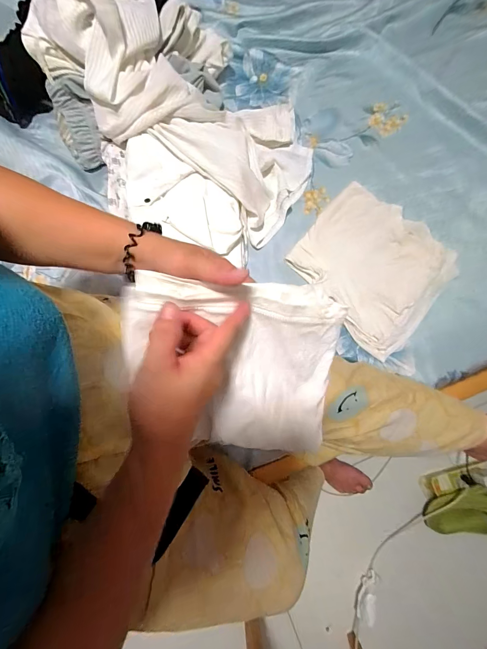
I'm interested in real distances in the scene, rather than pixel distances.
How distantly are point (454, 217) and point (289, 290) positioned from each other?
0.53m

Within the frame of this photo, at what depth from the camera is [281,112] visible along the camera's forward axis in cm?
60.3

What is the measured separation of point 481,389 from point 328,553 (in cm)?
61.1

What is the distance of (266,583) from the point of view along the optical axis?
15.15 inches

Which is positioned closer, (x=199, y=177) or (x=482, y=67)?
(x=199, y=177)

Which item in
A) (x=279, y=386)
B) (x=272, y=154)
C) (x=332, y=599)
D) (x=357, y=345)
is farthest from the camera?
(x=332, y=599)

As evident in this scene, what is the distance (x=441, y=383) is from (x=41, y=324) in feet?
2.00

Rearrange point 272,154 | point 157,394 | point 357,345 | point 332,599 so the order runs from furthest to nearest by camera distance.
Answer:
point 332,599 > point 272,154 > point 357,345 > point 157,394

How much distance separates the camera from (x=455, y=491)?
0.77 meters

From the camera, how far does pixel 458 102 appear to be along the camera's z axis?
659 millimetres

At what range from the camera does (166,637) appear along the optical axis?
953 millimetres

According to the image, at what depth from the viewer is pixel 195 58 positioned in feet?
1.97

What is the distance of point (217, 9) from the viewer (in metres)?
0.69

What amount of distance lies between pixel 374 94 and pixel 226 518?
0.90 m

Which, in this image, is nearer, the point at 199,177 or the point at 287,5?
the point at 199,177

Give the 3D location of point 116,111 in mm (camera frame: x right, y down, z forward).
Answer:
(-233, -388, 526)

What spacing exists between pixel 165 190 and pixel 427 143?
57.4 cm

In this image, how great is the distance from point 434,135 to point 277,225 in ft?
1.37

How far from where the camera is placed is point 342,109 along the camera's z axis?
654 mm

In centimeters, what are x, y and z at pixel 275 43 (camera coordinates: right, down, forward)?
(7.5, -66.2, 67.9)

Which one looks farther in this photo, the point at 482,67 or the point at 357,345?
the point at 482,67

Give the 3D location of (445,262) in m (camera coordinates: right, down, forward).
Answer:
(0.388, -0.119, 0.554)

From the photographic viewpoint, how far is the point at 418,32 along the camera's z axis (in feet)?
2.27
